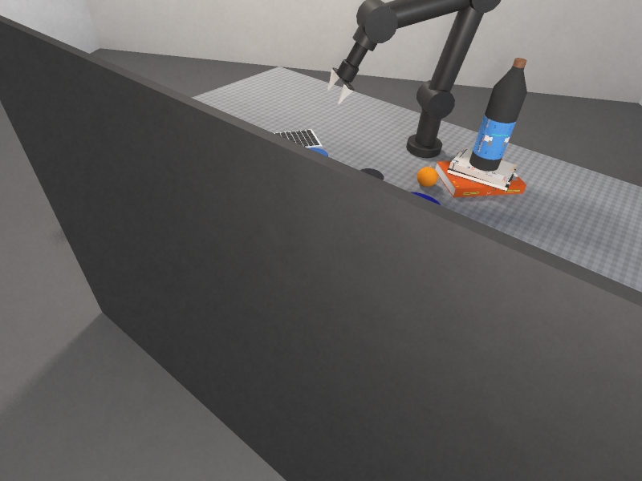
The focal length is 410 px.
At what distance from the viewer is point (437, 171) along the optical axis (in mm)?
1332

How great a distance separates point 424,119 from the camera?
4.422 feet

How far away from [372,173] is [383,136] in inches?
12.88

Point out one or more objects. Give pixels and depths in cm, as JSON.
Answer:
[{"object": "bottle", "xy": [500, 118], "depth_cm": 113.0}, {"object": "book", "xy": [489, 176], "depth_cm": 122.1}]

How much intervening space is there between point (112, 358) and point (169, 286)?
2.618 ft

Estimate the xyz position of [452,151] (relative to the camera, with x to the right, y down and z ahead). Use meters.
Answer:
(0.466, -0.315, 1.450)

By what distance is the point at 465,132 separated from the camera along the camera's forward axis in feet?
5.152

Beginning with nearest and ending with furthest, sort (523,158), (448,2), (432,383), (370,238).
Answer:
(370,238)
(432,383)
(448,2)
(523,158)

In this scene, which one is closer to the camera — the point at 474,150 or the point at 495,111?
the point at 495,111

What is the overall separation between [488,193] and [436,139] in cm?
30.2

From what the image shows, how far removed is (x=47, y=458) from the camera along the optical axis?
1.364 m

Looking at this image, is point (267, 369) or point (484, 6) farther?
point (484, 6)

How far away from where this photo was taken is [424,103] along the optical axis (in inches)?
51.18

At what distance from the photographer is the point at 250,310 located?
853 mm

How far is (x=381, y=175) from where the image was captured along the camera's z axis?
1.245 meters

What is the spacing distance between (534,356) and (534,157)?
3.935ft

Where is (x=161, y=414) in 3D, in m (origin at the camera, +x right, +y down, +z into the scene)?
(-0.582, 0.638, 1.493)

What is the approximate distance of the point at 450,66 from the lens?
1.230m
